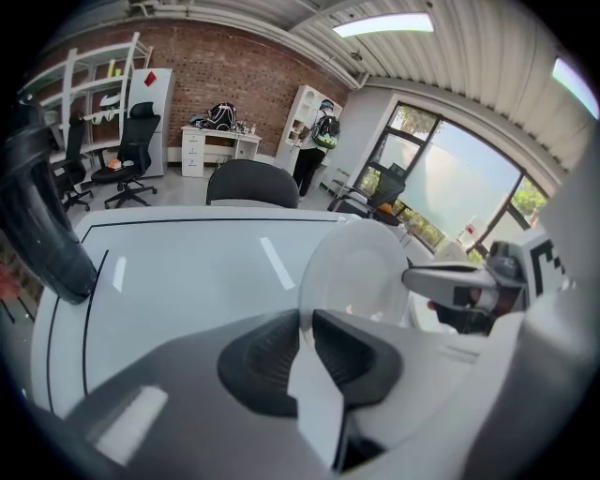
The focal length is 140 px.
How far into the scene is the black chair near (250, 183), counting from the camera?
Approximately 60.3 cm.
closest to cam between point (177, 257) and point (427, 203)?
Point (177, 257), it seems.
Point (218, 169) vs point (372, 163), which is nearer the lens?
Point (218, 169) is nearer.
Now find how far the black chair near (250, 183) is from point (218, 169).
About 15.5 cm.
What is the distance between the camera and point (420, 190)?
Somewhere near 206.0 cm.
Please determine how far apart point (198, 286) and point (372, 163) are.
It comes to 345.6 cm.
